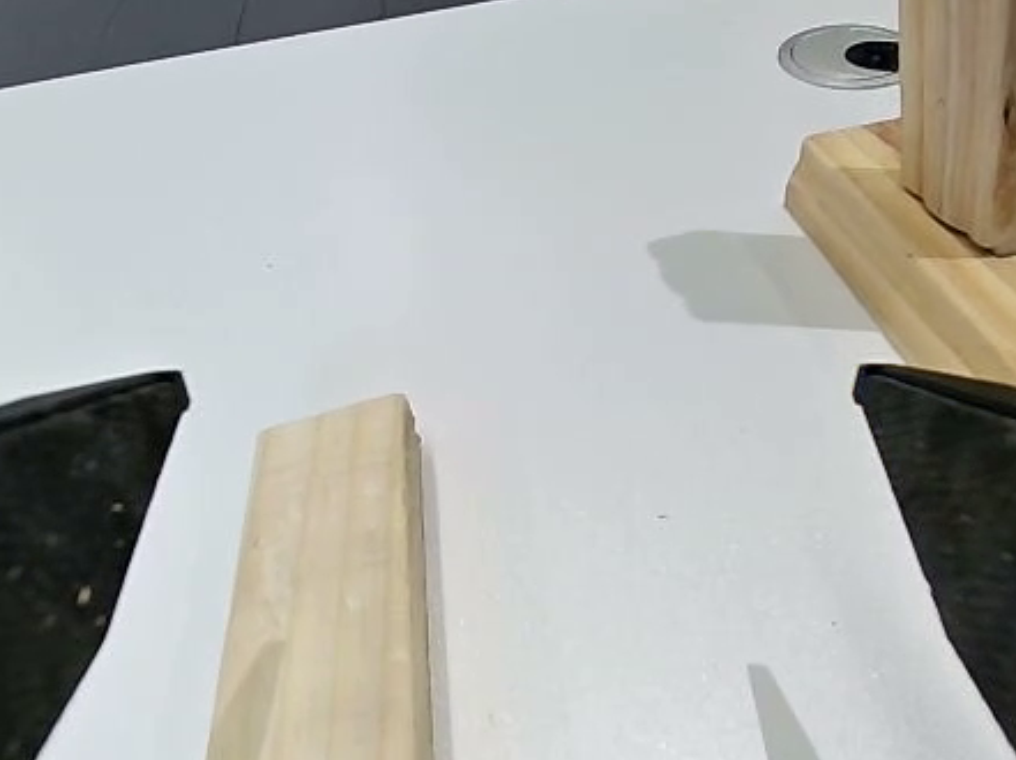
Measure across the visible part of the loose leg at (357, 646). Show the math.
Physical span ≈ 4.4 cm
Endpoints: (224, 646), (443, 646)
Apparent span = 443 - 224 = 219 px
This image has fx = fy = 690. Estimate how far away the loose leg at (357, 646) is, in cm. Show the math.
Depth = focal length · physical span / apparent span = 690 · 4.4 / 219 = 13.9 cm
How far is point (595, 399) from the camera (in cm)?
19.9
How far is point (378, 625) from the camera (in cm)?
13.6
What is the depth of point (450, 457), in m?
0.190
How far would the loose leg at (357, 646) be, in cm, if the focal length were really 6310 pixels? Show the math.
Depth = focal length · physical span / apparent span = 6310 · 4.4 / 219 = 126.8 cm
